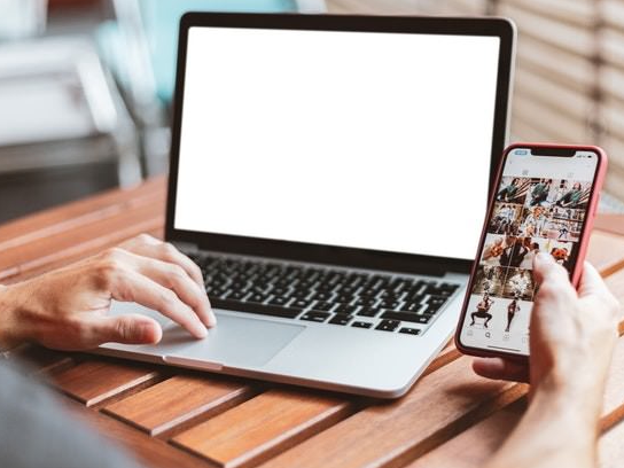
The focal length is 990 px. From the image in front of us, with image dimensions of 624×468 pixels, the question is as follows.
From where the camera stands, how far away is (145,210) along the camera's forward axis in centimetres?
157

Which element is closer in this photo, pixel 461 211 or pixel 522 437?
pixel 522 437

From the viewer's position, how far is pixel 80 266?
1.07 metres

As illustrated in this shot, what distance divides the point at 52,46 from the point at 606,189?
2.15m

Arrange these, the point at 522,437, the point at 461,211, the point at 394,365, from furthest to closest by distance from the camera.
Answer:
1. the point at 461,211
2. the point at 394,365
3. the point at 522,437

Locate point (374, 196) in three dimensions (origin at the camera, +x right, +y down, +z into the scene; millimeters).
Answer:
(78, -46, 1236)

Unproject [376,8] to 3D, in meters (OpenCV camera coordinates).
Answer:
(0.26, -0.92, 4.04)

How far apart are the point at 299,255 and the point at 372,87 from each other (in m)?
0.23

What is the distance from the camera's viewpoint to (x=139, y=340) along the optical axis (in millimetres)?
1013

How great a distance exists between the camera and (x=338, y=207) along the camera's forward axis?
125cm

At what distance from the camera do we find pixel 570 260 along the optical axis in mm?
945

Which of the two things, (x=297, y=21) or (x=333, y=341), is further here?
(x=297, y=21)

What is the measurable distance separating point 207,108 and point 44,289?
14.6 inches

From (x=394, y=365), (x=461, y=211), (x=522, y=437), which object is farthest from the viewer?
(x=461, y=211)

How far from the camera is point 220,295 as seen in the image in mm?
1172

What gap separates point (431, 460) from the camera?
815 millimetres

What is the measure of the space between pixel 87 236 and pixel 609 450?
90 cm

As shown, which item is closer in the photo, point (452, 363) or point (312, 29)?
point (452, 363)

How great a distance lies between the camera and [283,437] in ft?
2.83

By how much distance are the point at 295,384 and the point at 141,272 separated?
22cm

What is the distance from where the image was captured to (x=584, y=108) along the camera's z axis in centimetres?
261

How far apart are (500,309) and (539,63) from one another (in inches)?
78.1

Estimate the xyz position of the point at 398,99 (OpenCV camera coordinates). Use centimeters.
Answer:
(11, -17, 122)
